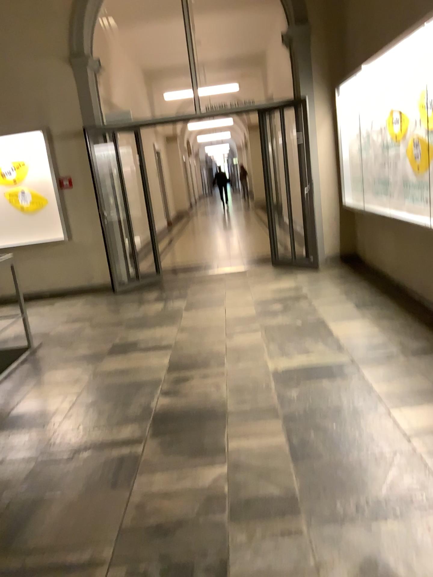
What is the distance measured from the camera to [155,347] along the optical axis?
4148 millimetres

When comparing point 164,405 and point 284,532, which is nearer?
point 284,532

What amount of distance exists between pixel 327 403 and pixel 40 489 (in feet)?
5.26

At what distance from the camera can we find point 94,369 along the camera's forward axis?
3.82 m

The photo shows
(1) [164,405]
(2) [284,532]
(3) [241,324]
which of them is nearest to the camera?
(2) [284,532]

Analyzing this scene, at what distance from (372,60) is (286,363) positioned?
294 cm

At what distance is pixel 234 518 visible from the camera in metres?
1.97

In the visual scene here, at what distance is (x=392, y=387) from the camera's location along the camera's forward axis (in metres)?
2.93

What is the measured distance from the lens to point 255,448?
246cm

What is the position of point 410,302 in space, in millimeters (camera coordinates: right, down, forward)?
(1766, 139, 4418)

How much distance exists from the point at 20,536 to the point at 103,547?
0.41 metres

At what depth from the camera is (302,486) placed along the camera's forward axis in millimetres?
2113

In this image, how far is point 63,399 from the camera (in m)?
3.35

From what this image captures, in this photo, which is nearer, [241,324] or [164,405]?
[164,405]

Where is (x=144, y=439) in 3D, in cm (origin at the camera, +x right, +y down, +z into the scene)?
(-41, 85, 268)

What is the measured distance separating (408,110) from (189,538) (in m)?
3.63

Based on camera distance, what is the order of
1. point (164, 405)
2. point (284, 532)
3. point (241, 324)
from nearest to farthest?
point (284, 532)
point (164, 405)
point (241, 324)

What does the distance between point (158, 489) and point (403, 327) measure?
100 inches

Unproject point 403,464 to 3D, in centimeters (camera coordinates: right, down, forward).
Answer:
(85, 81, 219)

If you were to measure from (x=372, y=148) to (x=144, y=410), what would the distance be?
341 centimetres

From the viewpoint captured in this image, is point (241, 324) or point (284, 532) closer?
point (284, 532)

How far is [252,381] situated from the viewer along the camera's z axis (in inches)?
128

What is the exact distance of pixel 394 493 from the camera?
6.60 feet
